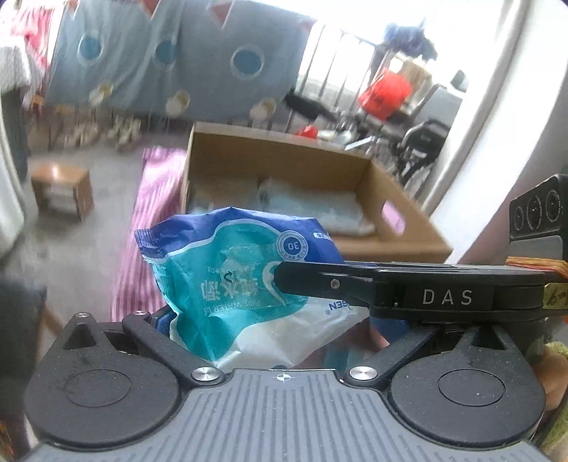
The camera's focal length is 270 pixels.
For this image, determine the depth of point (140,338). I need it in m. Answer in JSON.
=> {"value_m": 0.07}
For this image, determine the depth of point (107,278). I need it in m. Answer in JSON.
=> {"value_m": 0.73}
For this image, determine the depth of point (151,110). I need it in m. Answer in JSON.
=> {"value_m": 1.40}
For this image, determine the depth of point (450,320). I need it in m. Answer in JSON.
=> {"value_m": 0.08}
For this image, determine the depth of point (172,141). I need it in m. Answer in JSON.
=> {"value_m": 1.50}
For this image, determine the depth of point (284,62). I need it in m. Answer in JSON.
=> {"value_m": 1.42}
